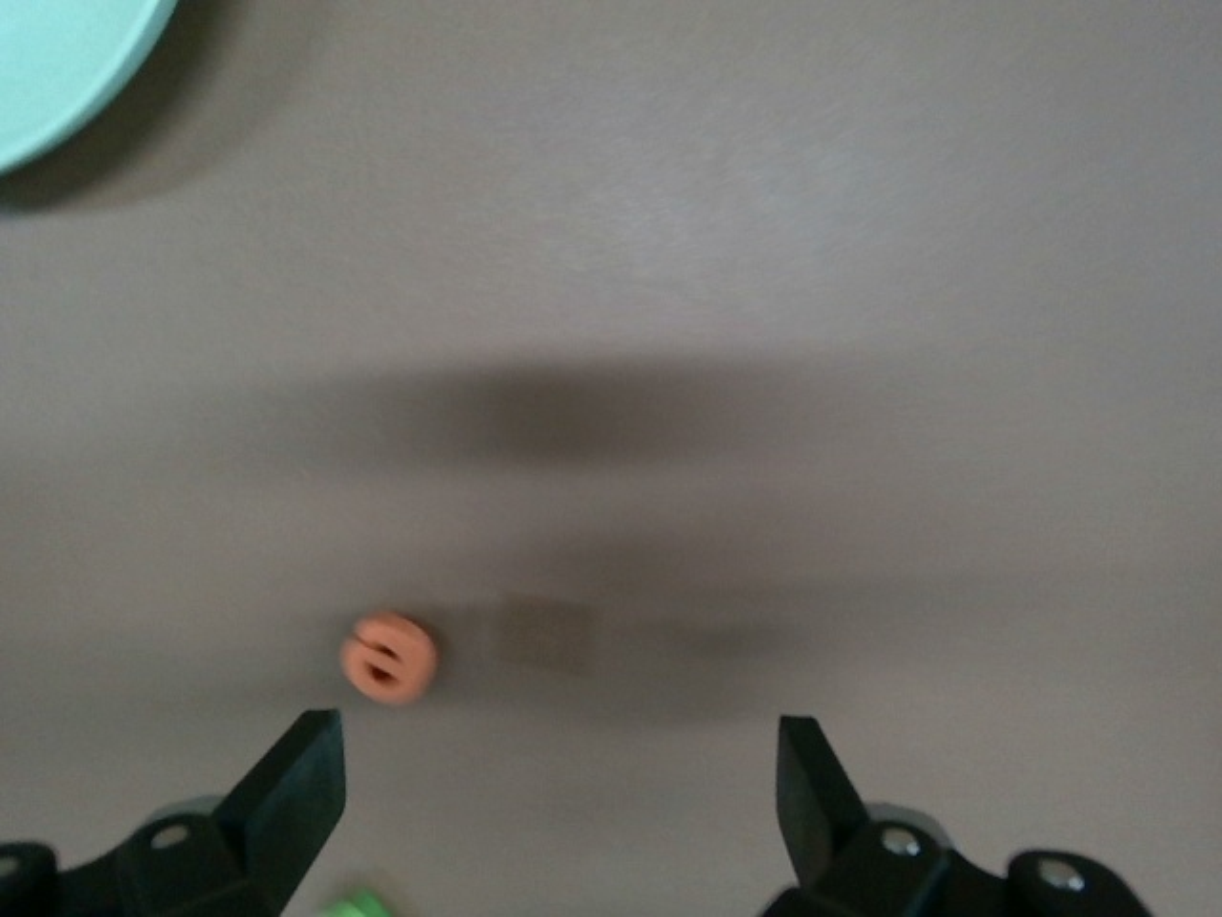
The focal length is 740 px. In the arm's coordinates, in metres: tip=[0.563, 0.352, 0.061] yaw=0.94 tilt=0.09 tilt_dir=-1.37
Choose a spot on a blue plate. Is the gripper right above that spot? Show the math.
Blue plate: pixel (69, 52)
Where the gripper would land: (591, 615)
Error right in the image ≈ -0.133 m
Error up in the image ≈ 0.159 m
Image right, in the arm's axes = (cos(yaw), sin(yaw)) = (cos(0.94), sin(0.94)) = (0.590, 0.808)
Image up, in the arm's axes = (-sin(yaw), cos(yaw)) = (-0.808, 0.590)
Move = error right · image right + error up · image up = -0.133 · (0.590, 0.808) + 0.159 · (-0.808, 0.590) = (-0.207, -0.014) m
Goal = tip + move = (0.563, 0.352) + (-0.207, -0.014) = (0.356, 0.338) m
Distance to move = √((-0.207)² + (-0.014)²) = 0.207 m
Lined up (within 0.02 m)? 0.207 ≥ 0.02, so no
